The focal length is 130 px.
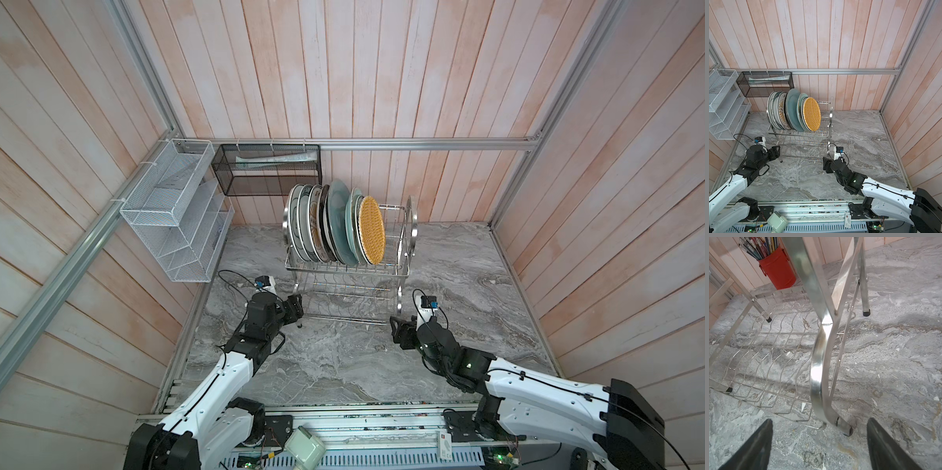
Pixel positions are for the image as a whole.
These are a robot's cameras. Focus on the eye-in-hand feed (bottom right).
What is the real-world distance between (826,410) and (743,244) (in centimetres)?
51.6

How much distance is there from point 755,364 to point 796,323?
0.508 feet

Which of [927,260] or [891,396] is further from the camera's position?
[927,260]

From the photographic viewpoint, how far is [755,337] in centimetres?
40.9

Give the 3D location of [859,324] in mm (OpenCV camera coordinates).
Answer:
(75, -62, 298)

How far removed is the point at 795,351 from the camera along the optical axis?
32.1cm

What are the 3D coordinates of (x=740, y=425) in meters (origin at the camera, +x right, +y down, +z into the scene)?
(-0.180, 0.142, 0.268)

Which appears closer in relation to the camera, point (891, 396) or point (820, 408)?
point (820, 408)

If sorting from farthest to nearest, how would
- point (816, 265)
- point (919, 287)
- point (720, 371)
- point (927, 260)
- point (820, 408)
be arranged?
1. point (720, 371)
2. point (927, 260)
3. point (919, 287)
4. point (820, 408)
5. point (816, 265)

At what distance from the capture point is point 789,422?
0.780 feet

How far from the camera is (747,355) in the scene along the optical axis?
1.243ft

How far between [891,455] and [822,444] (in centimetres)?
16.7

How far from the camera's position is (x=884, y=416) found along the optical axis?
19.8 centimetres

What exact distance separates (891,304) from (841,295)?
22.0 centimetres

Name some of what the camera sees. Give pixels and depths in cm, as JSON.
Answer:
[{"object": "red pail", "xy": [780, 269], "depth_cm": 44.8}]

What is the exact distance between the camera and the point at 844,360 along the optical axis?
0.868ft

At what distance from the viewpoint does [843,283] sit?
13.5cm

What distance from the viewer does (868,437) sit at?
98mm
